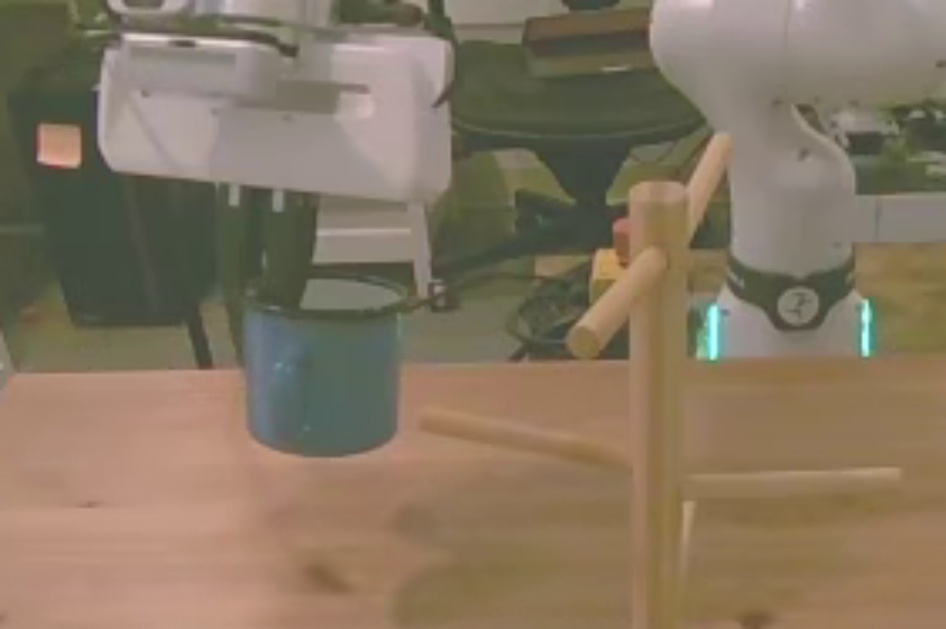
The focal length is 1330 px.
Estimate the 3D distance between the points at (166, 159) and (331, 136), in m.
0.103
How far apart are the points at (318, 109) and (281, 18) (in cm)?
4.5
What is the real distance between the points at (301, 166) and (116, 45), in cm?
12.6
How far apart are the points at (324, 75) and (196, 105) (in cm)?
7.8
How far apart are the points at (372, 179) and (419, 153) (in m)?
0.028
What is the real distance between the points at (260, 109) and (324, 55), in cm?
4.6
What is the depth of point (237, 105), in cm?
67.5
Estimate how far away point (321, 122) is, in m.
0.657
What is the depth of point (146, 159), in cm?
70.2
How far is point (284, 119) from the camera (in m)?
0.665
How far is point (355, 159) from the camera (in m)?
0.653
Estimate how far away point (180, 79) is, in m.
0.690
